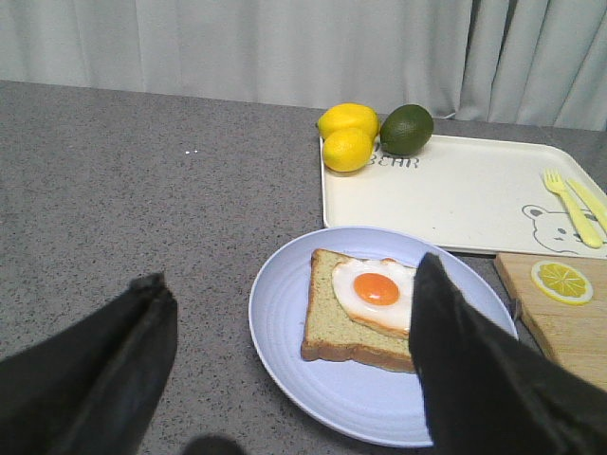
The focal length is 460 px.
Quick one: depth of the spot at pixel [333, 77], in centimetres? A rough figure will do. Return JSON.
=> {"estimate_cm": 75}
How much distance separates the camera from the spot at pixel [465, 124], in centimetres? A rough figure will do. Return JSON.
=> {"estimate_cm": 79}
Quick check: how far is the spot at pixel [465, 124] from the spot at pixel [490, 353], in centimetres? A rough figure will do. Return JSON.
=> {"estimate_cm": 76}
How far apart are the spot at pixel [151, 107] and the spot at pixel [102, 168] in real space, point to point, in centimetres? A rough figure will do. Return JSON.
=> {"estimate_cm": 18}
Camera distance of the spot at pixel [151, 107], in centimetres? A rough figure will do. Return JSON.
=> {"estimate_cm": 72}
